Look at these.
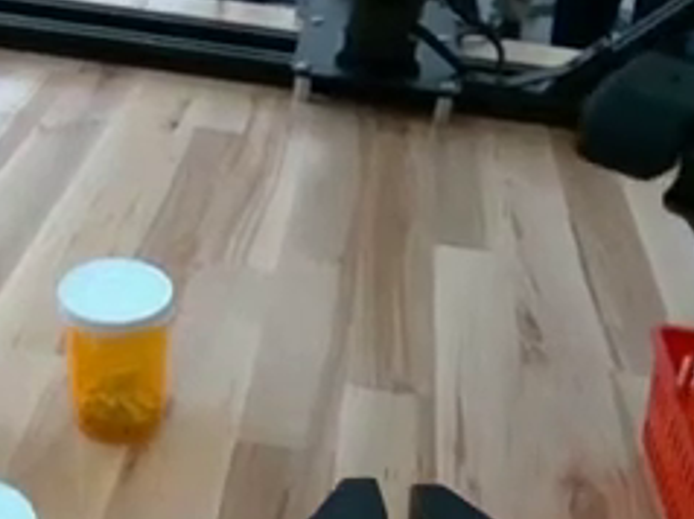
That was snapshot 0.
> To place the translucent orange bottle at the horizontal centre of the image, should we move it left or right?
right
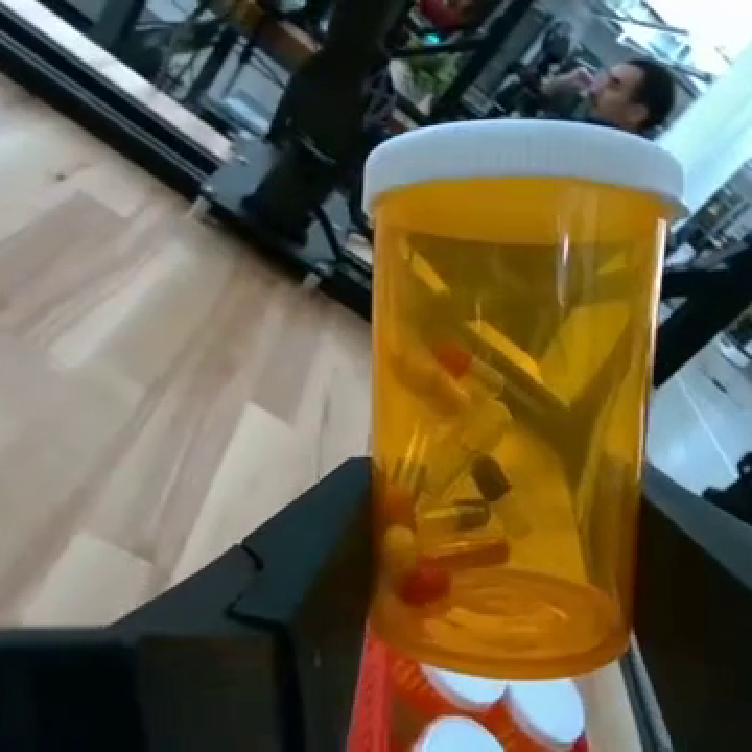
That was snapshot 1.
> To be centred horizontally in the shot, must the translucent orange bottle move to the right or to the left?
left
